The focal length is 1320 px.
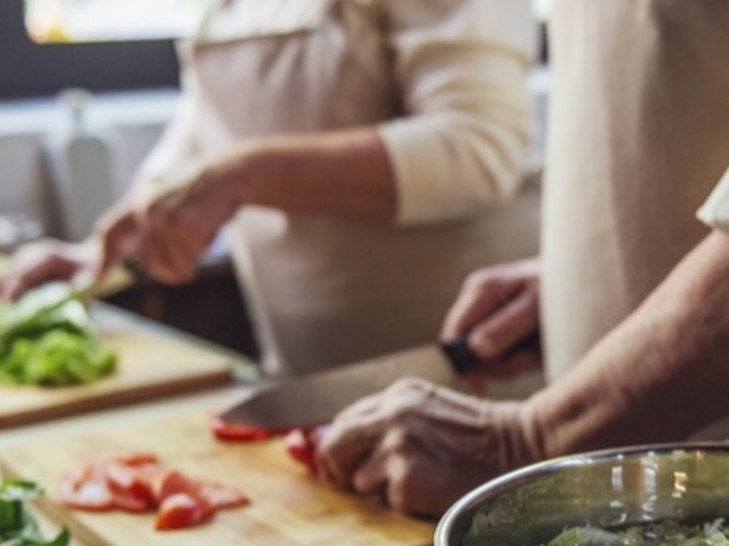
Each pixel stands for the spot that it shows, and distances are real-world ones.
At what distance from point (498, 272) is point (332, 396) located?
23 centimetres

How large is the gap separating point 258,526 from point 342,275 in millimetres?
713

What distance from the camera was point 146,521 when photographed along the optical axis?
1.20 meters

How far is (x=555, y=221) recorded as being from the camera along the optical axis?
4.05 feet

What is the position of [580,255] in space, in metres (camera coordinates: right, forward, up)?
(0.20, 1.19, 0.02)

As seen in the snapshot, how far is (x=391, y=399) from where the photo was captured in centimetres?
118

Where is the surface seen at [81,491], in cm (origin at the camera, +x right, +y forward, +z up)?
(-27, 127, -21)

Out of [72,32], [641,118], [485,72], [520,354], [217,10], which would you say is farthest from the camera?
[72,32]

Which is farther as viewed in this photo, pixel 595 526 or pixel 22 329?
pixel 22 329

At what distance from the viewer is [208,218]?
1.70m

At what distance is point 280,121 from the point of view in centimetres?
185

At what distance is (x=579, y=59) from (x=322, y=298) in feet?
2.57

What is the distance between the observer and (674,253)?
113cm

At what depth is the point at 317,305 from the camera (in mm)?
1889

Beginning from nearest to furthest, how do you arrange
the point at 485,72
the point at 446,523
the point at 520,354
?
the point at 446,523, the point at 520,354, the point at 485,72

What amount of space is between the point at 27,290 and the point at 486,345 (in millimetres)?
888

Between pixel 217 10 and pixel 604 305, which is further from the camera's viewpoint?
pixel 217 10

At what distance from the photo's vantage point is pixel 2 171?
2763mm

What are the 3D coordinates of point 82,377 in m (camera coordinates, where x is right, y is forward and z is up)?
(-0.37, 1.75, -0.14)

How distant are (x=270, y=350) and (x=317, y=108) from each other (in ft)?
1.50

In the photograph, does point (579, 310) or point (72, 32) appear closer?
point (579, 310)

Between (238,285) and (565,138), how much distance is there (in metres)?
1.56

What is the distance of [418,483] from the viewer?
1128mm
